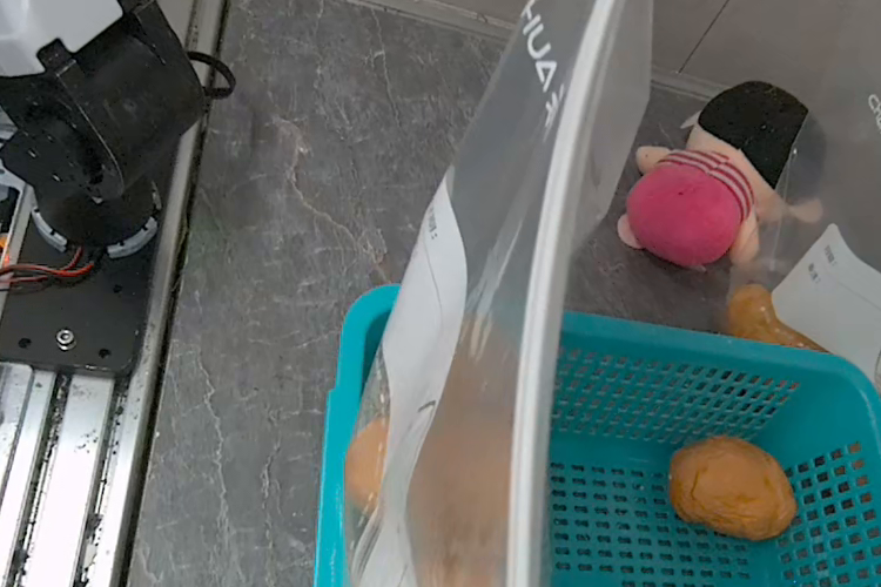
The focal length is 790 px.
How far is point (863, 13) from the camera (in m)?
0.43
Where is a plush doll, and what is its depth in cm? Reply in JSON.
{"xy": [703, 200], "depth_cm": 59.8}
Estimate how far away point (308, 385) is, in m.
0.49
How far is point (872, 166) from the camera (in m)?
0.45
